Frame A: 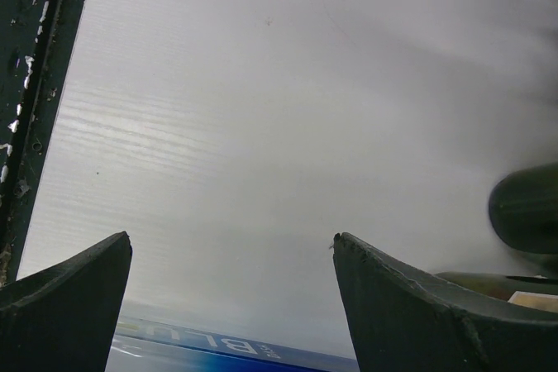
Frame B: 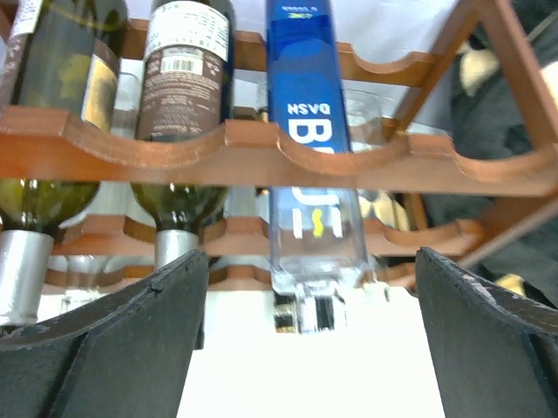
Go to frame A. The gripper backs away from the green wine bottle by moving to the left.
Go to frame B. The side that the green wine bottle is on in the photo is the left.
